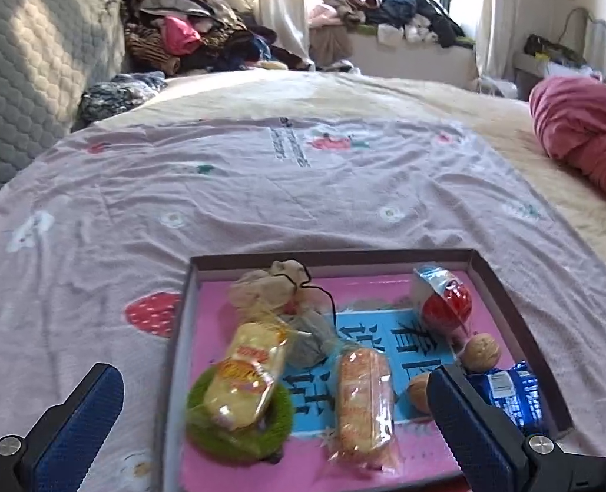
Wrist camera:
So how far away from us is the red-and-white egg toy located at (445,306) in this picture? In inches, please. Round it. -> 11
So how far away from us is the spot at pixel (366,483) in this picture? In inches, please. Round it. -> 8
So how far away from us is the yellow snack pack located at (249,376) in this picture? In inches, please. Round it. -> 9
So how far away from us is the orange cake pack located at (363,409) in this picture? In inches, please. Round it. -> 9
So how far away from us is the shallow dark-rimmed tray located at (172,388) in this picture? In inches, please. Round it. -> 9
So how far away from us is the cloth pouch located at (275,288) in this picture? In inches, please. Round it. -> 11
